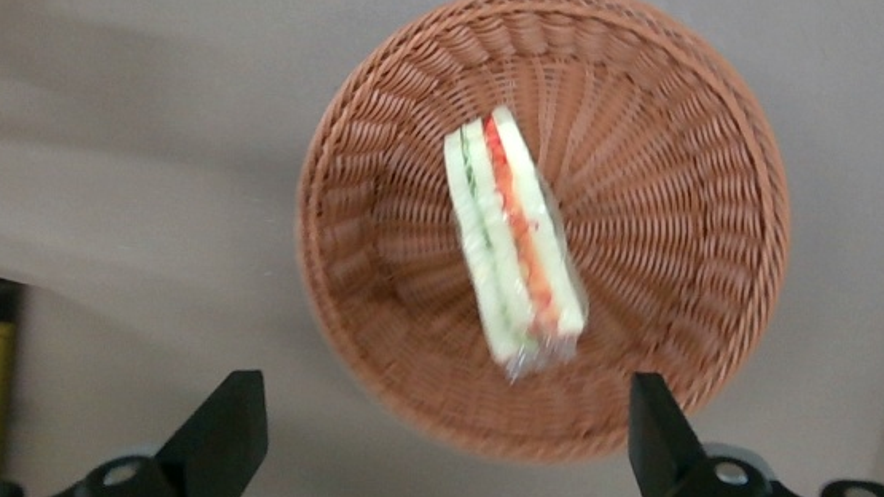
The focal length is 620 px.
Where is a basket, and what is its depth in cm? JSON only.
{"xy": [685, 134], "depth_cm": 39.6}
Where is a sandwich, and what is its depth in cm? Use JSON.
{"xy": [513, 244], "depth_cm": 32.7}
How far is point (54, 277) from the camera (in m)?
0.441
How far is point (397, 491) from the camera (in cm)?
45.8
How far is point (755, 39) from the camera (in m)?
0.399
